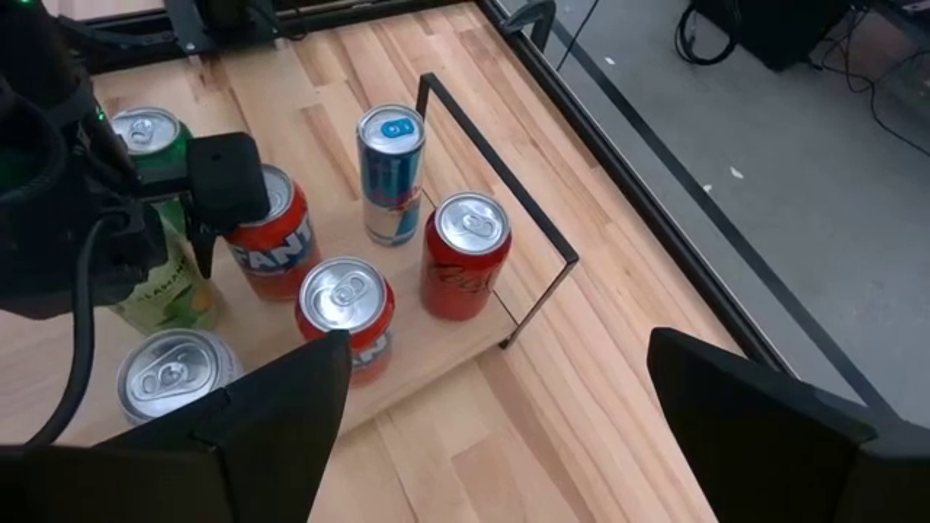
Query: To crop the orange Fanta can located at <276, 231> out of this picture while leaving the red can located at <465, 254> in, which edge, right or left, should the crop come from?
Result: Left
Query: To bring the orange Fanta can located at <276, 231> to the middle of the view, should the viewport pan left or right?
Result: Left
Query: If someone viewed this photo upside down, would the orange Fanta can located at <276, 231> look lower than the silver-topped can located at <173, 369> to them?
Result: Yes
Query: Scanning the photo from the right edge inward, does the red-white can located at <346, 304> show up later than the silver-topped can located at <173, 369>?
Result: No
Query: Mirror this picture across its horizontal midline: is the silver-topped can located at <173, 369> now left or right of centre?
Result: Left
